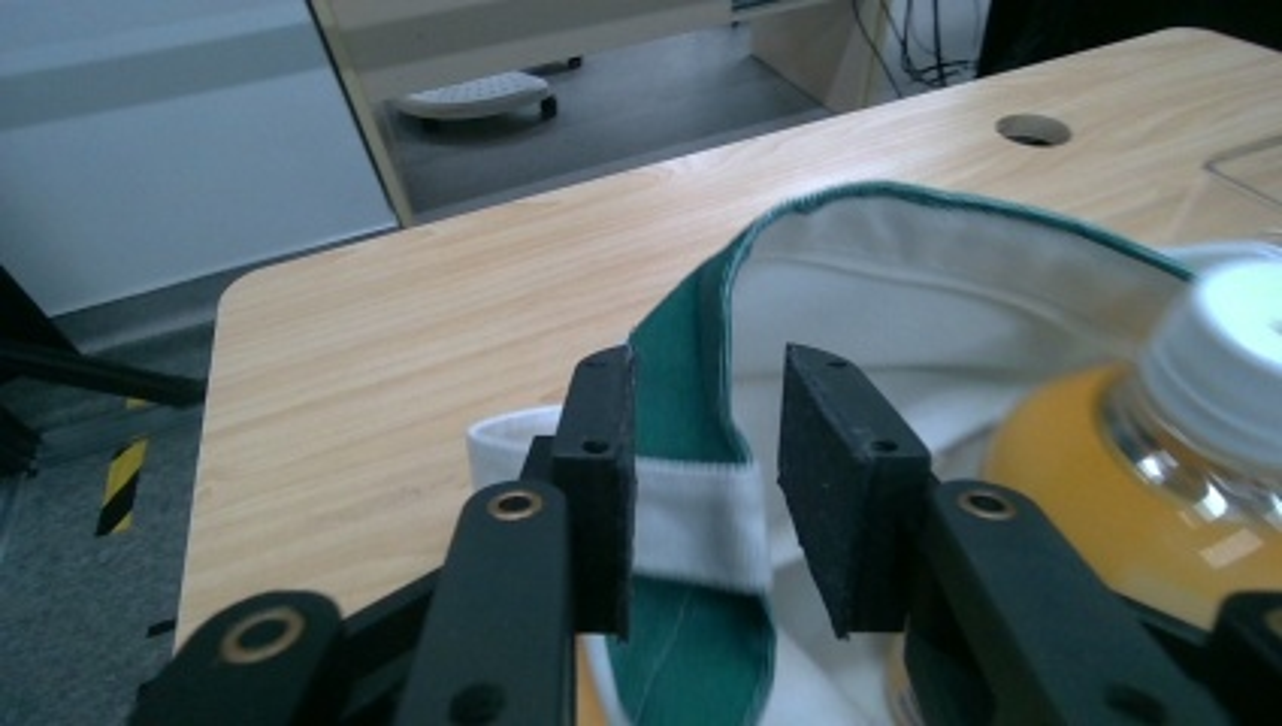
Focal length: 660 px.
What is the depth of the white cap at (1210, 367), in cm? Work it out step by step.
Actual span: about 2.8 cm
Edge pixels: (1210, 270), (1210, 452)
Span in the image = 452 - 270 = 182 px
Distance = focal length * actual span / span in the image = 660 * 2.8 / 182 = 10.2 cm
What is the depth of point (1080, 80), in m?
0.514
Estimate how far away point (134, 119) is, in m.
1.117
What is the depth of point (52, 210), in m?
1.162
